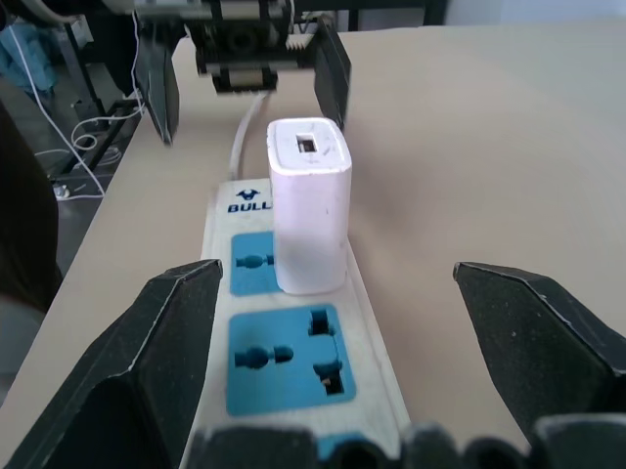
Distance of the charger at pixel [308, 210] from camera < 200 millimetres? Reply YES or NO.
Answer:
YES.
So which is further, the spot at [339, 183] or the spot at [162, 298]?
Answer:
The spot at [339, 183] is deeper.
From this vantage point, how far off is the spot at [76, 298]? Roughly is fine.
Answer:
It's about 181 millimetres away.
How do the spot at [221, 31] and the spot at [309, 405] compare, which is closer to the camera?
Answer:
The spot at [309, 405] is nearer the lens.
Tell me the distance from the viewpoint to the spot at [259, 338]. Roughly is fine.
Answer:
The depth is 125 millimetres.
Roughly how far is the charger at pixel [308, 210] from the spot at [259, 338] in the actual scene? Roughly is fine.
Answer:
Straight line: 44 millimetres.
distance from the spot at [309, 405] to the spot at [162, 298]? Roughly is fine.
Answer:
About 60 millimetres.
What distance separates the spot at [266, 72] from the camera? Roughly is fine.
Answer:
Depth: 231 millimetres.
